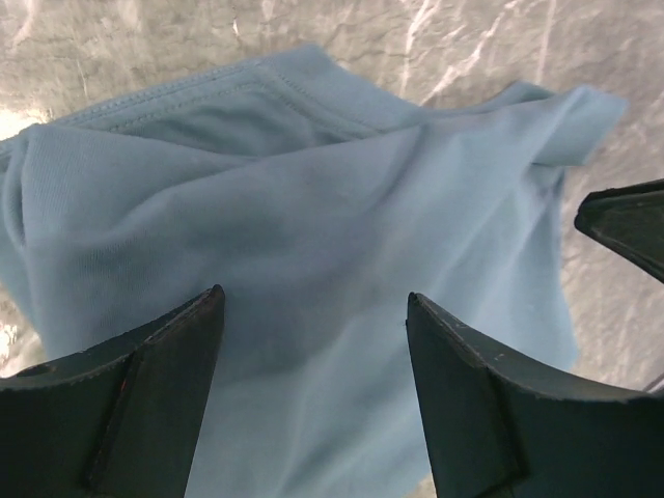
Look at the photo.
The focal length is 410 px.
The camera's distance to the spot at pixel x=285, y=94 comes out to 17.9 cm.
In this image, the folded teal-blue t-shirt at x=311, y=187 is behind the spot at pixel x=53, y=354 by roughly 3.7 cm.
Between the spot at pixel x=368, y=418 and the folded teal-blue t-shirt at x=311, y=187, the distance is 11.6 cm.
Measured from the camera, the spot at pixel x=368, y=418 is 19.8 cm away.
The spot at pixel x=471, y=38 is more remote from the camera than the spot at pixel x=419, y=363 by 9.8 cm.
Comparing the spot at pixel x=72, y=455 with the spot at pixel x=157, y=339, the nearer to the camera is the spot at pixel x=72, y=455.
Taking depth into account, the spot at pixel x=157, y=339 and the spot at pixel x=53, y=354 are 6.1 cm apart.
